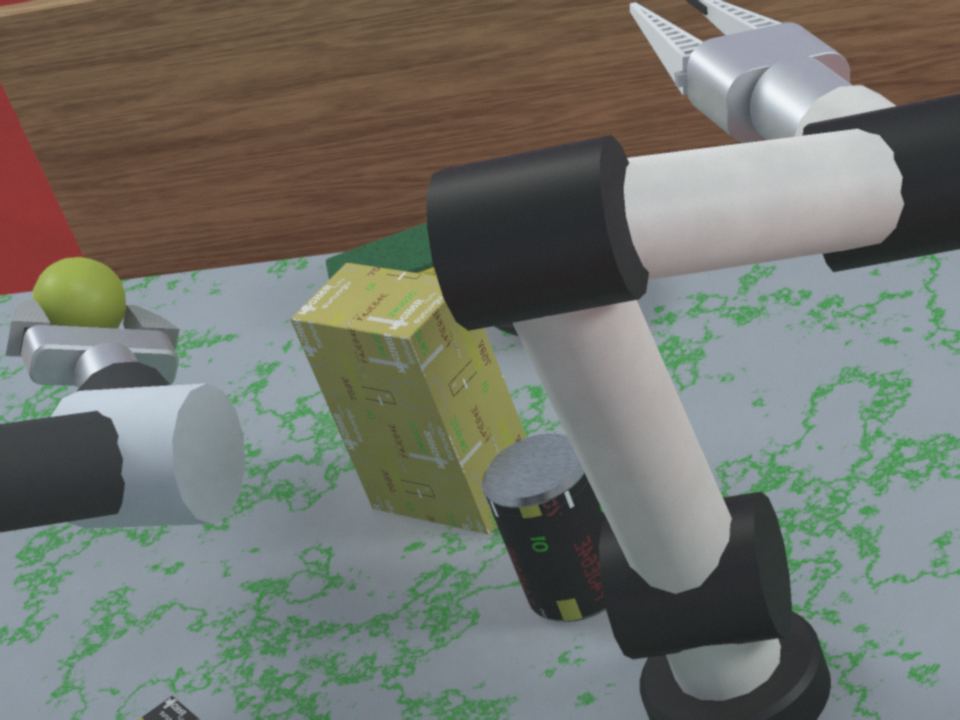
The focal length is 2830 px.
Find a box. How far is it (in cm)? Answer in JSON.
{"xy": [409, 393], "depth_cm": 195.5}
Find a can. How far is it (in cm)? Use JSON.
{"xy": [549, 525], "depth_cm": 185.0}
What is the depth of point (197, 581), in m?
2.076
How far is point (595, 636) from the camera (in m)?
1.882
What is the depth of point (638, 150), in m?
2.464
